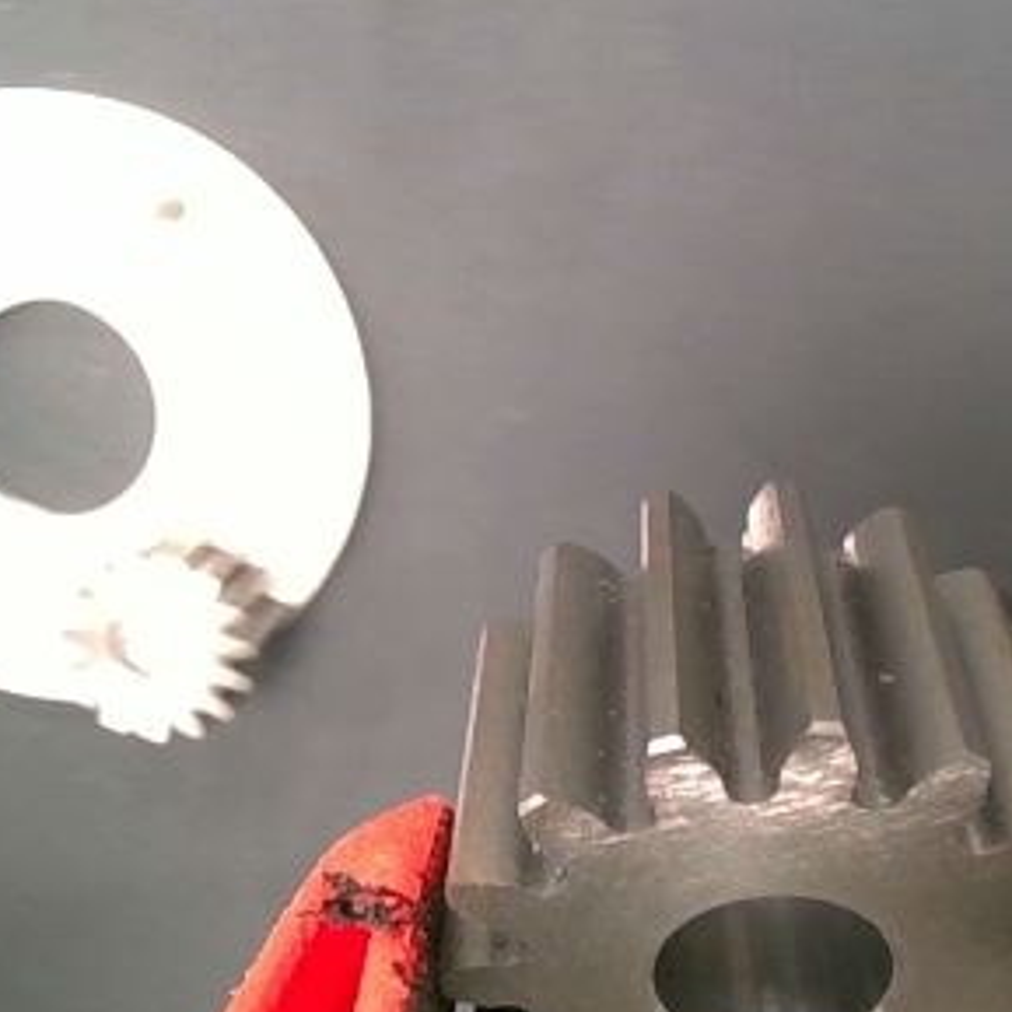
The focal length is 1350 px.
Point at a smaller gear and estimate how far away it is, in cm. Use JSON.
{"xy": [173, 628], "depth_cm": 29.1}
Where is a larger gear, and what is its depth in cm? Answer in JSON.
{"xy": [779, 877], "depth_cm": 7.9}
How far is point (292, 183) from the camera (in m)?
0.290
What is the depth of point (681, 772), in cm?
7.5
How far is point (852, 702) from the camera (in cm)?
8.2
